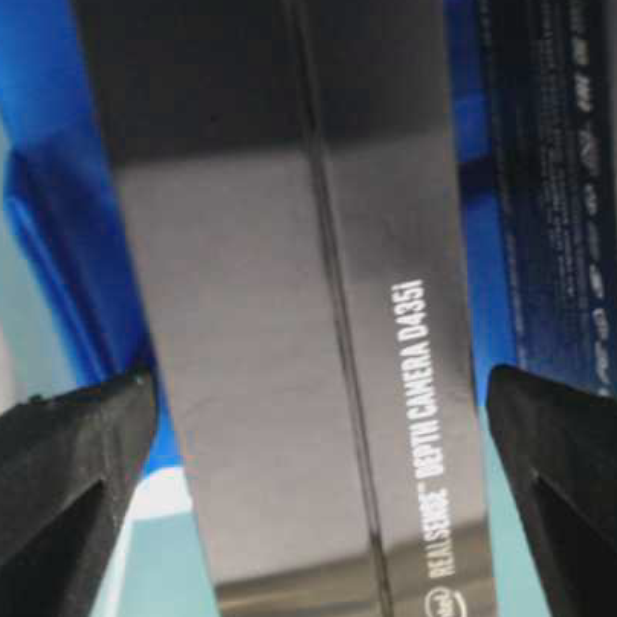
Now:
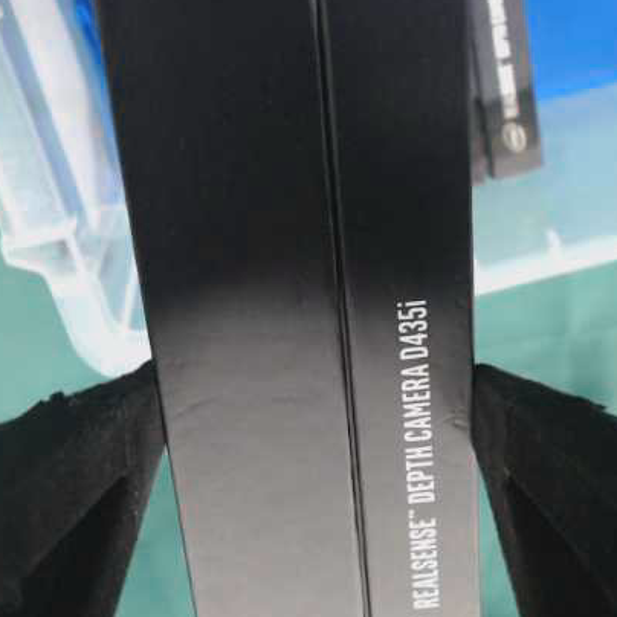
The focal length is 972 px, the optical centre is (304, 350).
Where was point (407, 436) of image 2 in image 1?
moved
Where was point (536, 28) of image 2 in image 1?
out of view
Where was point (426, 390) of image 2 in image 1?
moved
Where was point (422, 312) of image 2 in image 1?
moved
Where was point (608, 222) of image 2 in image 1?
out of view
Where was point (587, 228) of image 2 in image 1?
out of view
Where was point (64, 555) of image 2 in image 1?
on the gripper
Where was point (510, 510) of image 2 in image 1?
on the gripper
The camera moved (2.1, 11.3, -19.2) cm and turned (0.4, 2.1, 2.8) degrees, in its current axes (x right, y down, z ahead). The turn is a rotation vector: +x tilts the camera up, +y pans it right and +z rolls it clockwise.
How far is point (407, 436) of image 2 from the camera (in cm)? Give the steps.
Match in image 1: it moved, so can't triangulate
Estimated depth ≈ 15.9 cm
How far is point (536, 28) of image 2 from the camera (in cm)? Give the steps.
Match in image 1: out of view, so can't triangulate
Estimated depth ≈ 45.2 cm
